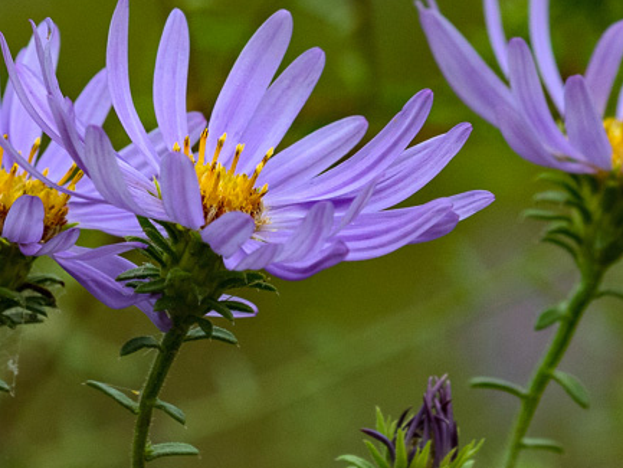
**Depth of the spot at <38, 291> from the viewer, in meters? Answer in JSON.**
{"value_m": 0.116}

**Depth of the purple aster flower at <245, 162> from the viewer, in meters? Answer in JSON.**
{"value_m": 0.124}

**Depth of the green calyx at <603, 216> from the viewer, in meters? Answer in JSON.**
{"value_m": 0.133}

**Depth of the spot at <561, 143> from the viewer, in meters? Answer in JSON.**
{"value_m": 0.129}

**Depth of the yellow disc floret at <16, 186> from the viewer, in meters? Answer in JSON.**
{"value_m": 0.124}

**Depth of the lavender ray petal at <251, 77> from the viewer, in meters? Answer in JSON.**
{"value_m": 0.119}

